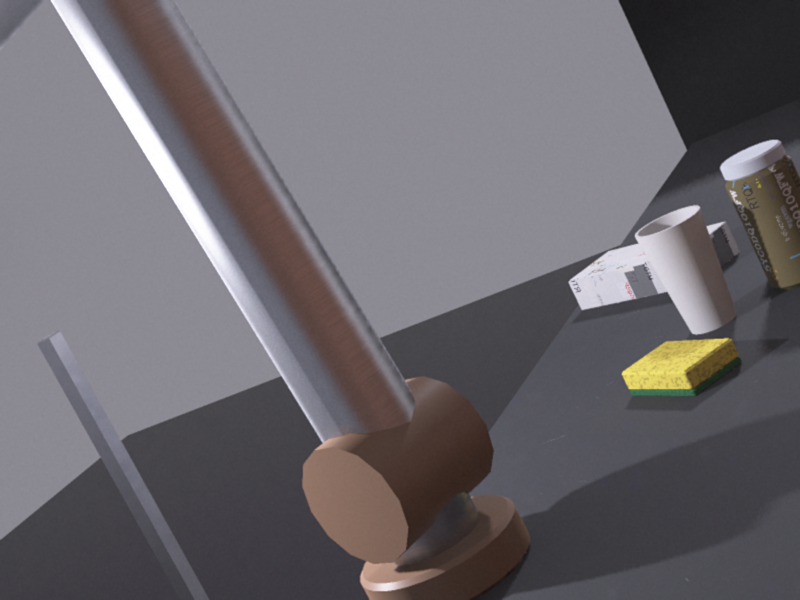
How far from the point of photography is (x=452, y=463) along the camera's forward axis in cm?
104.2

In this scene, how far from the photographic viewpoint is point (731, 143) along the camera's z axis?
2.218 m

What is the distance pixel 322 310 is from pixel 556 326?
173.93 inches

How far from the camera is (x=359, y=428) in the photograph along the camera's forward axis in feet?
3.380

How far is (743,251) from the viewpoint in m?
1.579

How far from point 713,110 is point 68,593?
11.625 ft

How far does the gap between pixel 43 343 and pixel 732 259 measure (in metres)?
2.223

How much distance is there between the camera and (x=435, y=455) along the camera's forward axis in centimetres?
103.3

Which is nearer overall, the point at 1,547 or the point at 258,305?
the point at 258,305

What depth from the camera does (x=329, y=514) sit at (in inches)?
41.71

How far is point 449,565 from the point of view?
102.0cm

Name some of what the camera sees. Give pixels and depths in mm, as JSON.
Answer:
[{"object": "jar", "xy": [768, 208], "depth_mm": 1336}]

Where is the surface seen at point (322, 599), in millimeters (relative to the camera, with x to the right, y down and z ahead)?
(-210, 810, 3823)

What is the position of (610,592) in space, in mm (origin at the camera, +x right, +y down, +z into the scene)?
(139, 193, 934)

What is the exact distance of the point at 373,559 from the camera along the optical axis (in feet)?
3.445

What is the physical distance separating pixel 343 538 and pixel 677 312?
1.825ft

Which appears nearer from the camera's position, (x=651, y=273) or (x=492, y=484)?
(x=492, y=484)

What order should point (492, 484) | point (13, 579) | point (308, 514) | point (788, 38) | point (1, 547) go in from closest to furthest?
1. point (492, 484)
2. point (788, 38)
3. point (308, 514)
4. point (13, 579)
5. point (1, 547)
